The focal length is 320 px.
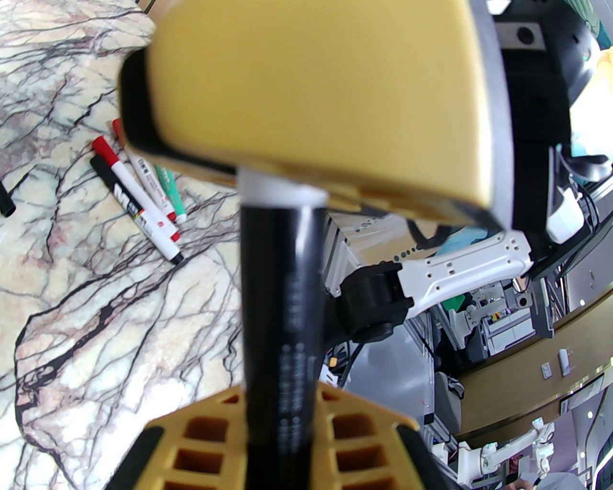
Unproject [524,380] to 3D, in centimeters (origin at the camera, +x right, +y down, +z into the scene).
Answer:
(240.6, 141.8, 209.5)

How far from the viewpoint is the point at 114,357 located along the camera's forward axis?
222mm

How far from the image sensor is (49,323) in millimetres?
189

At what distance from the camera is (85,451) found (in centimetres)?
15.6

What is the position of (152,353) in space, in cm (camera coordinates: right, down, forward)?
(-11.1, 10.4, 25.1)

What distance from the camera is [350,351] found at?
48.8 centimetres

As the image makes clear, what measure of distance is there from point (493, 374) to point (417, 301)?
3.19 meters

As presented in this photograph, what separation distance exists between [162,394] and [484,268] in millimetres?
376

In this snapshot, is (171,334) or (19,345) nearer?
(19,345)

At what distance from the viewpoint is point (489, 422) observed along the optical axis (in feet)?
6.72

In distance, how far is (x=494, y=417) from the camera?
2.05 metres

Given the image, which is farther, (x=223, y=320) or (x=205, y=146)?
(x=223, y=320)

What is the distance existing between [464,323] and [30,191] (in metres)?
1.42

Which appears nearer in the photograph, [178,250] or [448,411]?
[178,250]

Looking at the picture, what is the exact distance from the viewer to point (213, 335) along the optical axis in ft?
1.03

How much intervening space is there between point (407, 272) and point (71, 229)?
1.176 ft

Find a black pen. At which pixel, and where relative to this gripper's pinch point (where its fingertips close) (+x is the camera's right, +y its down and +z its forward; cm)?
[280, 286], offset (0.5, -3.8, -4.4)

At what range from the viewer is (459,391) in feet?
7.80
